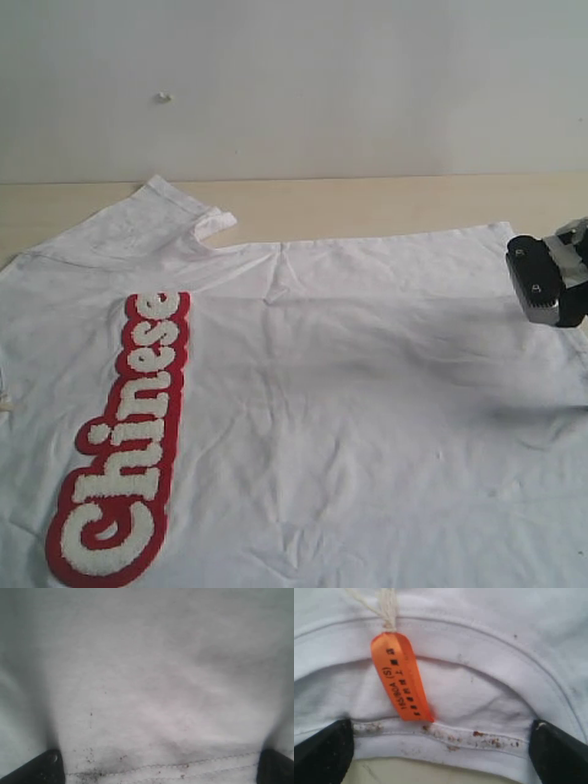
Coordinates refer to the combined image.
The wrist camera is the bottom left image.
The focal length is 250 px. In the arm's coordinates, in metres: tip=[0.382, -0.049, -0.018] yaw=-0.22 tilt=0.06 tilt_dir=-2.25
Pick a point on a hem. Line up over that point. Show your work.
Hem: pixel (172, 775)
Going straight down, the gripper lands at: (163, 764)
Gap right in the image ~ 0.004 m
Gap up in the image ~ -0.006 m
Image right, in the arm's axes = (cos(yaw), sin(yaw)) = (cos(-0.22), sin(-0.22)) = (0.976, -0.218)
Image up, in the arm's axes = (-sin(yaw), cos(yaw)) = (0.218, 0.976)
Move = gap right * image right + gap up * image up = 0.004 * (0.976, -0.218) + (-0.006) * (0.218, 0.976) = (0.003, -0.007) m
Target = tip + move = (0.382, -0.049) + (0.003, -0.007) = (0.385, -0.056) m
Distance to move = sqrt(0.003**2 + (-0.007)**2) = 0.008 m
Lined up before moving (within 0.02 m)? 0.008 < 0.02, so yes
